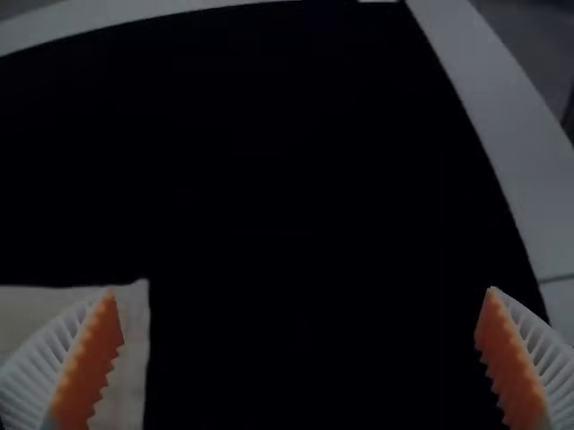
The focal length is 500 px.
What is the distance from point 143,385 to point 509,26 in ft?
7.307

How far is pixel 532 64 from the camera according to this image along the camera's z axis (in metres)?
1.713

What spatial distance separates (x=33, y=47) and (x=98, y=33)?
0.146 metres

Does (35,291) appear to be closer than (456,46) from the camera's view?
Yes

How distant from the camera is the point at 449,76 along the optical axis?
1.869ft

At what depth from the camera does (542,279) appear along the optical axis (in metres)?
0.378

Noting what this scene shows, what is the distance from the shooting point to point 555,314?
35.5cm

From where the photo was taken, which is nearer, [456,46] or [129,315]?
[129,315]

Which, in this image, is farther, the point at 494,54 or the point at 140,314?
the point at 494,54

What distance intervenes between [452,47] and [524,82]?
116mm

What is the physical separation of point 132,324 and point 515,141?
0.429 metres

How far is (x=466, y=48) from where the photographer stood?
2.023 feet

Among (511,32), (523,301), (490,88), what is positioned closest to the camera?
(523,301)

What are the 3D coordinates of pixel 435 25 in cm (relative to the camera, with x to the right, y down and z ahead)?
(21.3, -30.2, 66.1)

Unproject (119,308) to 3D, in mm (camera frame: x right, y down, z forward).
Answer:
(-142, 68, 377)

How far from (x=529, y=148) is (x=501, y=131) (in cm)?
3.9

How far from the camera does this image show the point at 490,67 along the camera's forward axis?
58.6 centimetres

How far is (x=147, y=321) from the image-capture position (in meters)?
0.368

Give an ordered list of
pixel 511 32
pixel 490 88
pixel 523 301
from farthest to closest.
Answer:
pixel 511 32, pixel 490 88, pixel 523 301

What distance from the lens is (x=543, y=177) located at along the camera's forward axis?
45.4cm

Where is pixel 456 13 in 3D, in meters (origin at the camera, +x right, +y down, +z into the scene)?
(0.264, -0.344, 0.691)

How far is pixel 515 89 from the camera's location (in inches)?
21.77

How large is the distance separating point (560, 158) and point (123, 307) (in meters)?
0.470
